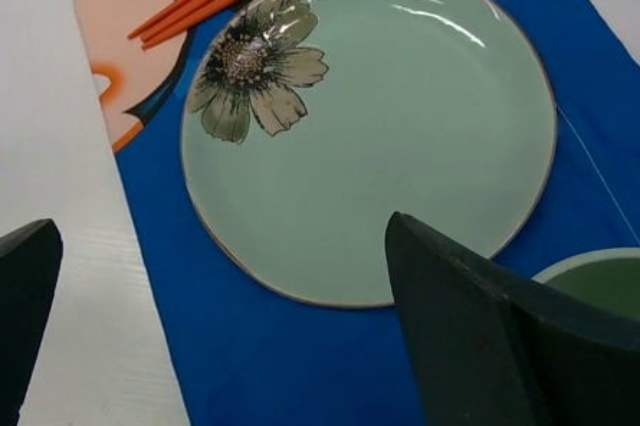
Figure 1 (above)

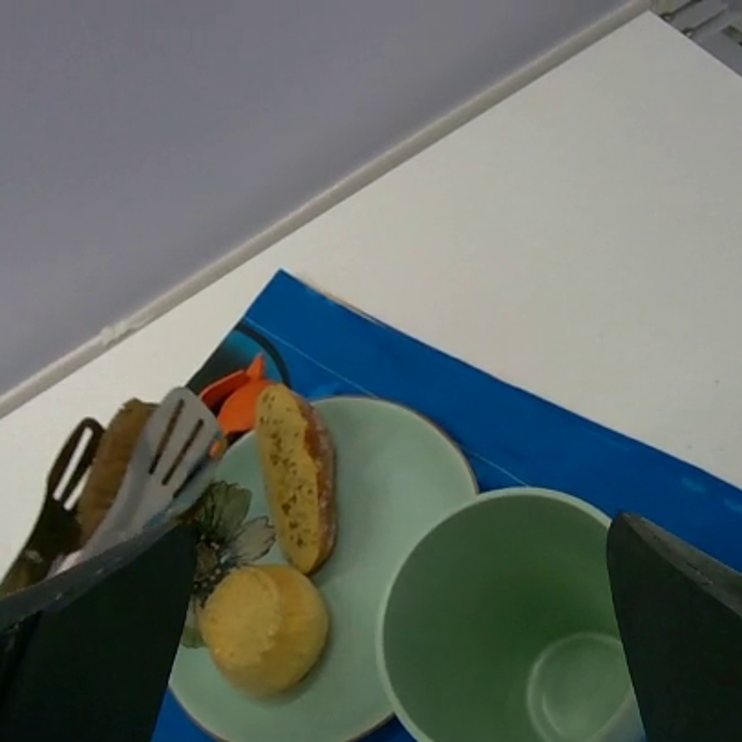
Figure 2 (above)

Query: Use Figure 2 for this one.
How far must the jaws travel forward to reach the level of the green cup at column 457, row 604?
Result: That'd be 0.043 meters.
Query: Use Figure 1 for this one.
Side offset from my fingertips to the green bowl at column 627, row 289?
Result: Close to 0.130 meters to the right.
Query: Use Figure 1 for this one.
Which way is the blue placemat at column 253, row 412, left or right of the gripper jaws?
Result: Pretty sure it's right.
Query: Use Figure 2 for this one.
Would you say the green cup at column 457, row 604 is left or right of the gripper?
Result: It's right for the green cup at column 457, row 604.
